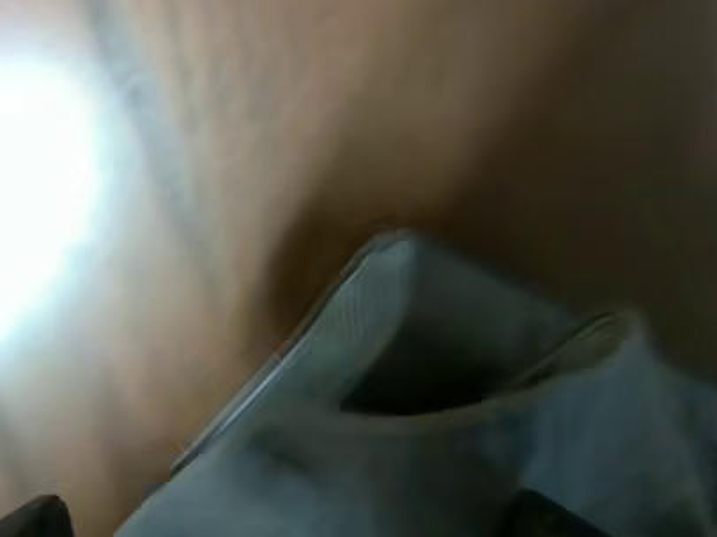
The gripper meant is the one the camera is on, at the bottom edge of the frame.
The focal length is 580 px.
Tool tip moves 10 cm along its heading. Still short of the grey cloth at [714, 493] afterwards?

no

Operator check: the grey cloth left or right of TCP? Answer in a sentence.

That's right.

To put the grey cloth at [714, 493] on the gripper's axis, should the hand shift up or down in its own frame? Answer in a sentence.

The gripper should go down.

